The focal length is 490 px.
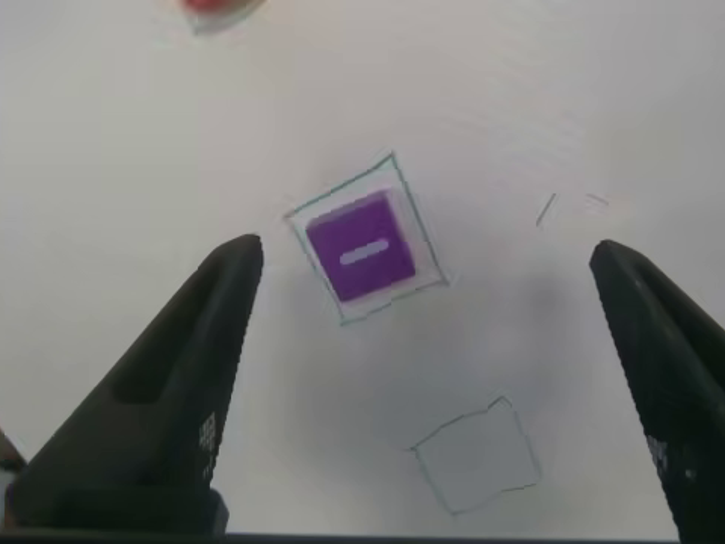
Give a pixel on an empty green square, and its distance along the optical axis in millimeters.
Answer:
(475,454), 215 millimeters

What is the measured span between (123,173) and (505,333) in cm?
15.5

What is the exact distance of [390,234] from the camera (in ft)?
0.554

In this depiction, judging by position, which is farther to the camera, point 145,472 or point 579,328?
point 579,328

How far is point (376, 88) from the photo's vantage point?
166mm

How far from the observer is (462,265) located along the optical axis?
7.30 inches

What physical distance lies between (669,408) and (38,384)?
0.228 meters

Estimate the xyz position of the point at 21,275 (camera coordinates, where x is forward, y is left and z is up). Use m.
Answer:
(0.192, 0.130, -0.001)

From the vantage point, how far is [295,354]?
0.658 ft

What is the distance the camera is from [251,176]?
6.98 inches

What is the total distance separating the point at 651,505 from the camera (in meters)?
0.222

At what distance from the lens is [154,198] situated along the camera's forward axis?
18.1cm

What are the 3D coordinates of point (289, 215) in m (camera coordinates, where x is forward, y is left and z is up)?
(0.182, 0.026, 0.021)

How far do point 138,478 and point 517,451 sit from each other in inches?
7.21

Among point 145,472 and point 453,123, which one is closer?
point 145,472

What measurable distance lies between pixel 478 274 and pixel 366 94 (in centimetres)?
7.7

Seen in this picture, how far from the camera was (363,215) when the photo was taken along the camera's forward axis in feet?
0.552

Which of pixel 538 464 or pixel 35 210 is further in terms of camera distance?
pixel 538 464
